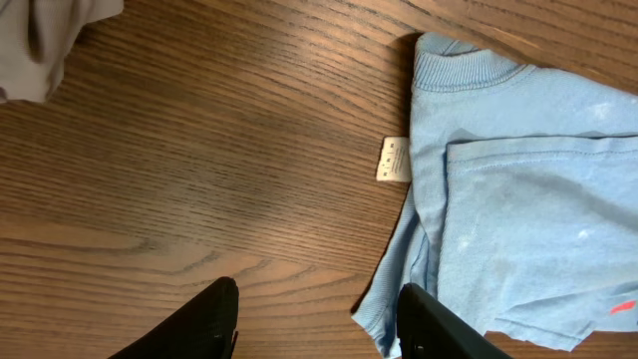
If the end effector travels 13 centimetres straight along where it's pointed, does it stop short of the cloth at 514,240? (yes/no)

no

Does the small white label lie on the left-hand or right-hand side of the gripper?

It's right for the small white label.

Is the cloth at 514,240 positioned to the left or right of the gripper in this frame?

I'd say right.

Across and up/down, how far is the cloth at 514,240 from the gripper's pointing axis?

Shift 12.0 centimetres to the right and 4.8 centimetres down.

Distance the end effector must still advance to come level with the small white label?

About 10.1 centimetres.

